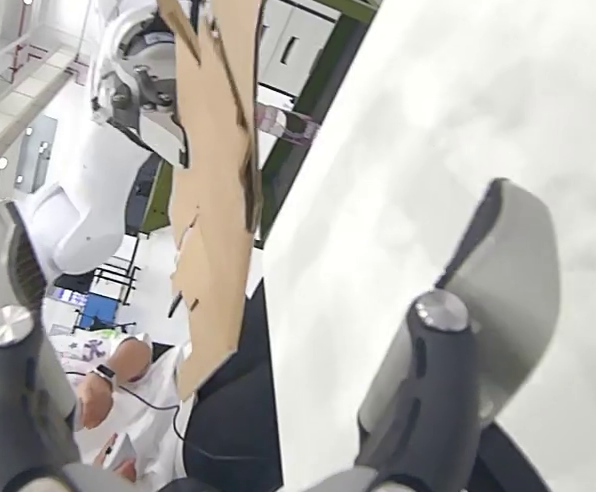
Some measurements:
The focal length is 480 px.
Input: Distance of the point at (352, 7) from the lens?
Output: I'd estimate 82.0 centimetres.
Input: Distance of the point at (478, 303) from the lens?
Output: I'd estimate 8.4 centimetres.
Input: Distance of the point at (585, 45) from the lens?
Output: I'd estimate 29.3 centimetres.
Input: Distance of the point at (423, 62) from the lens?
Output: I'd estimate 46.1 centimetres.
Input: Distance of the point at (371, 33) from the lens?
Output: I'd estimate 59.1 centimetres.
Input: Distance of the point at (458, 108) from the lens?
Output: I'd estimate 39.7 centimetres.
